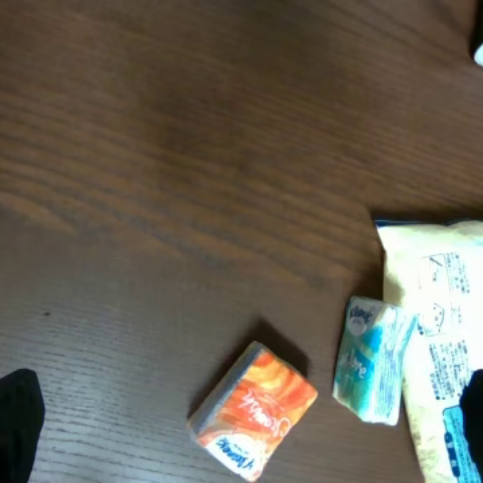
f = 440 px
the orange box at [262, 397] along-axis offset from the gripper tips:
5.2 inches
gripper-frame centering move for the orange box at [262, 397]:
0.3 inches right / 5.4 inches down
